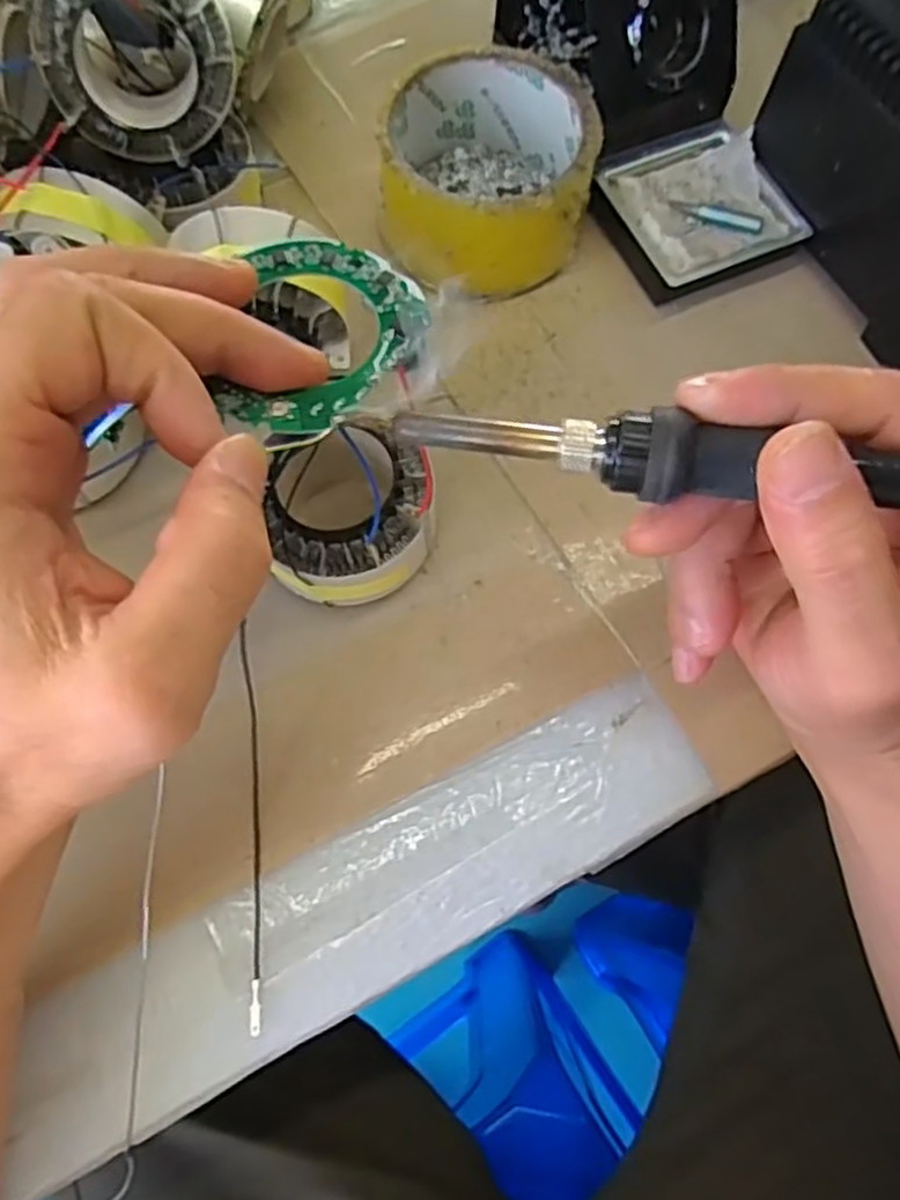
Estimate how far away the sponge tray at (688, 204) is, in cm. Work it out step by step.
Endpoints: (615, 246), (770, 177)
Physical size ≈ 7.2 cm
Apparent size = √((770 - 615)² + (246 - 177)²) = 170 px
Focal length ≈ 810 px
Depth = focal length · physical size / apparent size = 810 · 7.2 / 170 = 34.3 cm
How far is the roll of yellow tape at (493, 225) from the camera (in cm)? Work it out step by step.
Endpoints: (491, 46), (491, 300)
Physical size ≈ 10.4 cm
Apparent size = 300 - 46 = 254 px
Depth = focal length · physical size / apparent size = 810 · 10.4 / 254 = 33.2 cm
